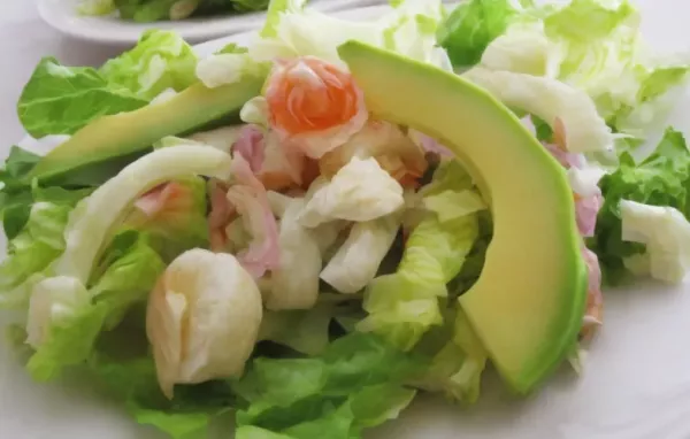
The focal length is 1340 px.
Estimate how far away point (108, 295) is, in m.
0.346
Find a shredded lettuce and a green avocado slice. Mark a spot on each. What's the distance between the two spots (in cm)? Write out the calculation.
Shredded lettuce: at (422, 267), depth: about 33.7 cm
Green avocado slice: at (521, 210), depth: about 32.9 cm
Gap across the image: about 2.8 cm
Depth gap = 33.7 - 32.9 = 0.8 cm
Total distance = sqrt(gap across the image^2 + depth gap^2) = sqrt(2.8^2 + 0.8^2) = 2.9 cm
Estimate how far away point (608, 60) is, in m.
0.403
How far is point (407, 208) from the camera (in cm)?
35.9
